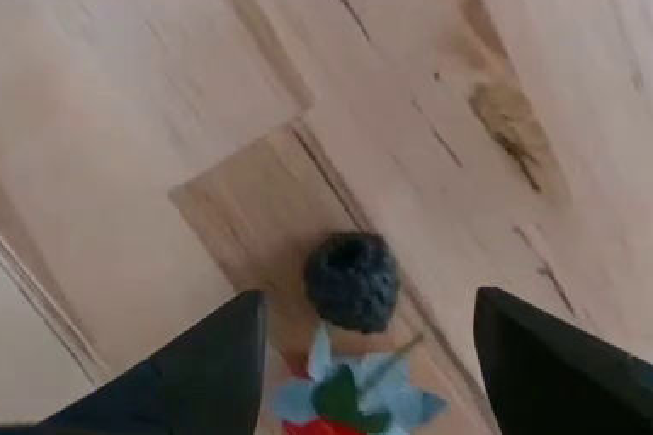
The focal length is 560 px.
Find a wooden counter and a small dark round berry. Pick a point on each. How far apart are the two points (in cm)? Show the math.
Wooden counter: pixel (77, 112), depth ≈ 13.2 cm
Small dark round berry: pixel (351, 279), depth ≈ 12.8 cm
Gap across the image ≈ 7.6 cm
Depth gap = 13.2 - 12.8 = 0.4 cm
Distance = √(gap across the image² + depth gap²) = √(7.6² + 0.4²) = 7.6 cm
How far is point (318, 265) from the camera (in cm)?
13.2
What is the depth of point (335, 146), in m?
0.14
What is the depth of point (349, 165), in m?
0.14
